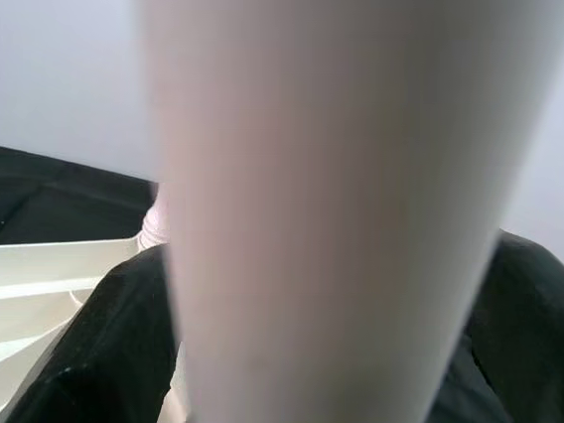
Of point <322, 113> and point <144, 299>, the one sitting further away is point <144, 299>.
Of point <409, 101> and point <148, 399>, the one sitting further away is point <148, 399>.
The distance from the camera to point <151, 269> is 67 mm.
The camera is separated from point <527, 307> by 66 mm.
In camera coordinates, point <365, 168> has a depth of 48 mm.
The real-world distance between point <365, 168> and point <409, 101> is approximately 9 mm.
